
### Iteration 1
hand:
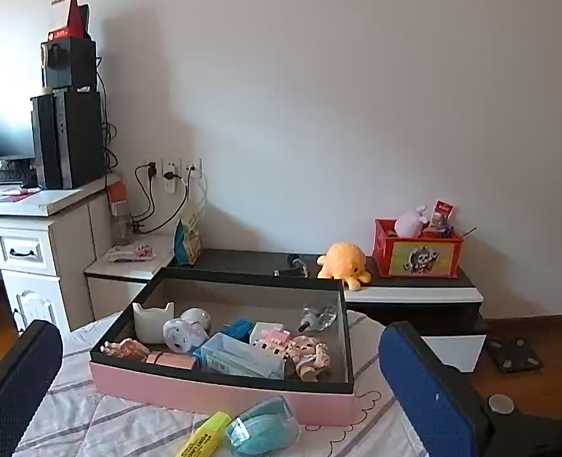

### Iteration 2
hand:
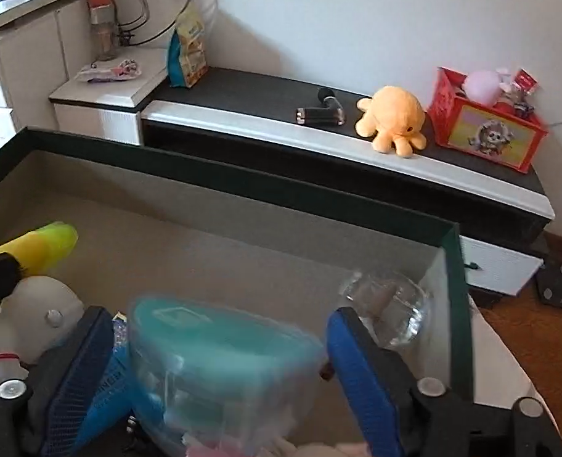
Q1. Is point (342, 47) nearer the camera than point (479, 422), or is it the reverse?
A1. point (479, 422)

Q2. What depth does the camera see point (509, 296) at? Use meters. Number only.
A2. 1.17

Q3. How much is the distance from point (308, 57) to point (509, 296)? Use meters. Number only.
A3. 1.07

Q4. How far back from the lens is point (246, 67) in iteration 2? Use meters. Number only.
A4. 1.16

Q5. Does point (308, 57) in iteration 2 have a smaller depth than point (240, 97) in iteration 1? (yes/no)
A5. Yes

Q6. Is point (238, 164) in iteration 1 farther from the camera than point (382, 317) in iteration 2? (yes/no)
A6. Yes

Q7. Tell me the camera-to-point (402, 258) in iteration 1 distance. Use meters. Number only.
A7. 1.39

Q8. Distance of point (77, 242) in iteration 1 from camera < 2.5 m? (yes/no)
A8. Yes

